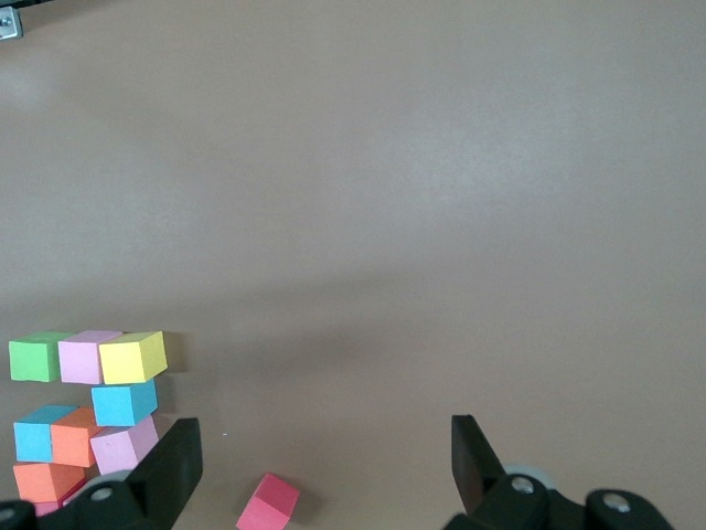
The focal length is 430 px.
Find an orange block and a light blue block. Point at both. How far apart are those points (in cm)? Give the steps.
Orange block: at (72, 433), depth ~ 62.5 cm
Light blue block: at (33, 430), depth ~ 62.8 cm
Difference in the image plane ~ 5.9 cm
Depth difference = 62.8 - 62.5 = 0.3 cm
Straight-line distance = sqrt(difference in the image plane**2 + depth difference**2) = sqrt(5.9**2 + 0.3**2) = 5.9 cm
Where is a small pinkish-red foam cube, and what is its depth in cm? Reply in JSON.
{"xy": [268, 510], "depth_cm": 60.5}
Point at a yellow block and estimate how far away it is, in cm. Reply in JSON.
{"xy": [134, 358], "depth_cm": 59.7}
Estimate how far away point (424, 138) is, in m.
0.575
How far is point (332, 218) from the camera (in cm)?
60.1
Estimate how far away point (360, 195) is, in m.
0.594
